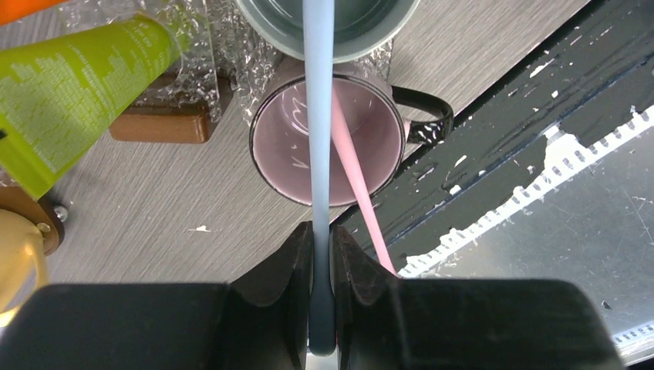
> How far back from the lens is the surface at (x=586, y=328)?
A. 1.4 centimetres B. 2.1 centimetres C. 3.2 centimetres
C
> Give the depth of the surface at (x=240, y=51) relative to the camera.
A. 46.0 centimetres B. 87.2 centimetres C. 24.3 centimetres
C
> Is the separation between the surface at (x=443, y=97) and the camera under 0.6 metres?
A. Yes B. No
A
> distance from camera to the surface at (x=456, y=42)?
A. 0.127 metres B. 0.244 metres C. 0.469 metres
B
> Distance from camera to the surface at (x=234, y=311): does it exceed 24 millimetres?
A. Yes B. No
A
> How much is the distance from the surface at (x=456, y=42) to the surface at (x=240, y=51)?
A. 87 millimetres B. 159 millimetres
B
